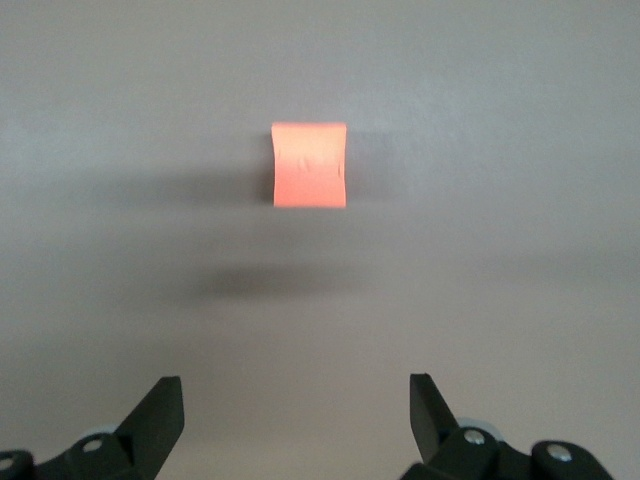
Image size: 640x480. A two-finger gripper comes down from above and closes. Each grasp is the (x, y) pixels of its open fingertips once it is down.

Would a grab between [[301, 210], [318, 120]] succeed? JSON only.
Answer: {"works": true}

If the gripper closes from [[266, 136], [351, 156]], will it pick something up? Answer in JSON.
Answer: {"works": true}

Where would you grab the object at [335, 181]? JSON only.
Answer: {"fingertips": [[266, 166], [354, 165]]}

